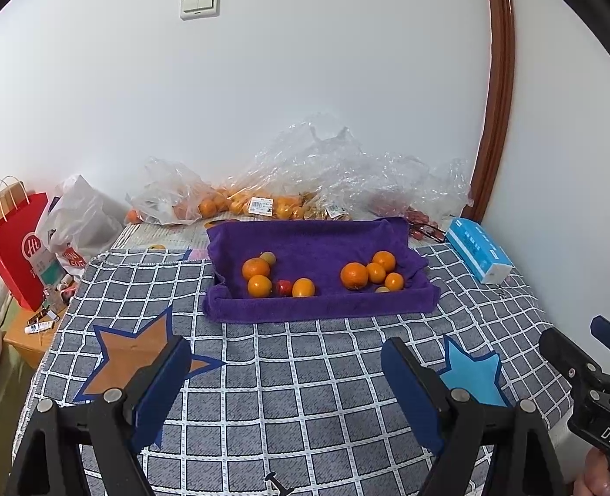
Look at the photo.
Prompt: which is nearer, point x=205, y=433 or point x=434, y=115
Response: point x=205, y=433

Prompt: please estimate depth for point x=296, y=287
(Unit: m) Round it. Digits only.
Response: 0.37

Prompt: Quick one: depth of point x=276, y=492? (Unit: m) Round it. Digits only.
Response: 0.17

